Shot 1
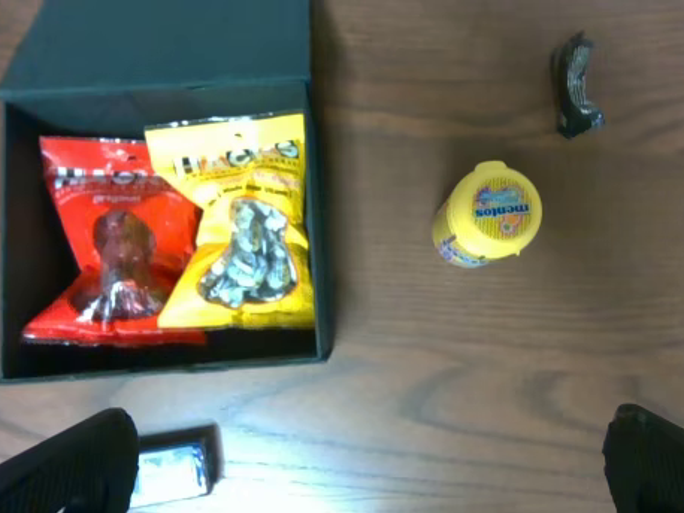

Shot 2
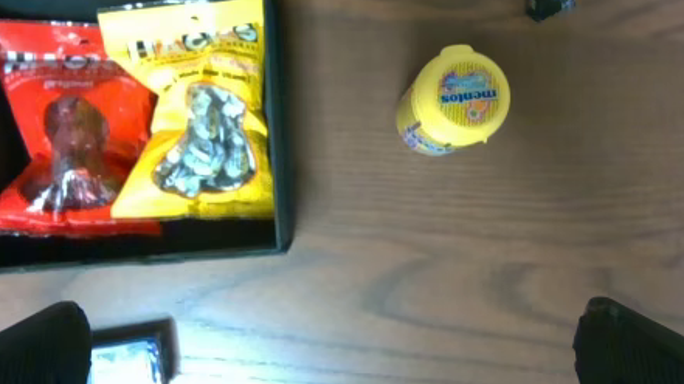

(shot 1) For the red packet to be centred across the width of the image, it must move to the right.
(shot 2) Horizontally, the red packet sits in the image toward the left.
